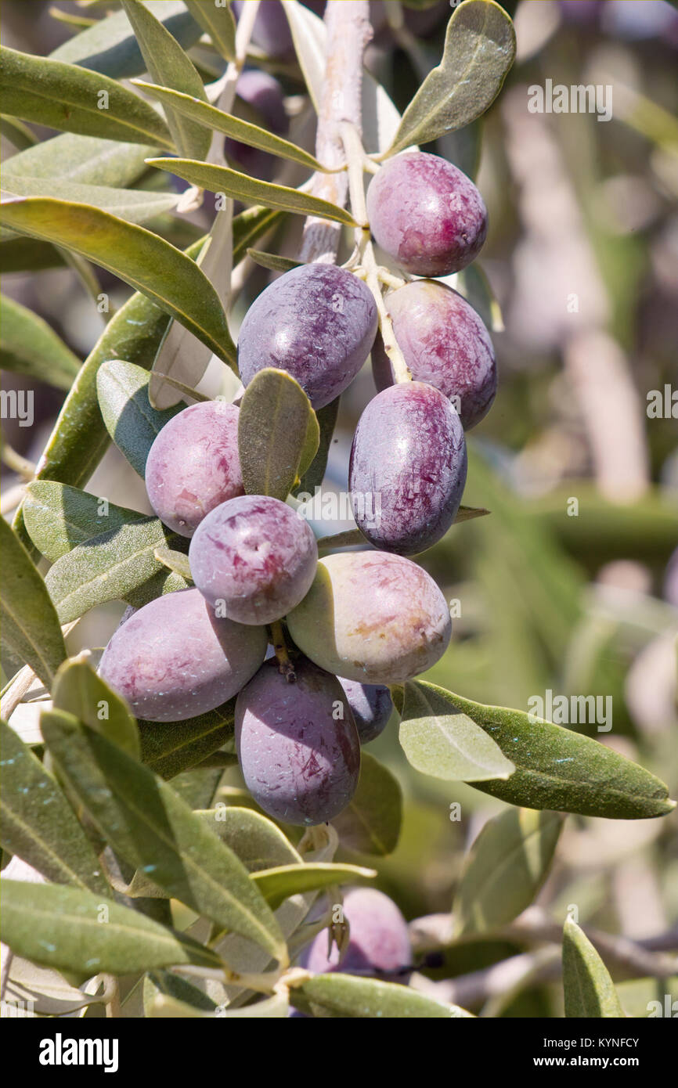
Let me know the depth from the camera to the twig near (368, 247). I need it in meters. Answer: 0.22
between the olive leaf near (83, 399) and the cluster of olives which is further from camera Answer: olive leaf
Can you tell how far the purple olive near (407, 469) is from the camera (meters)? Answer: 0.19
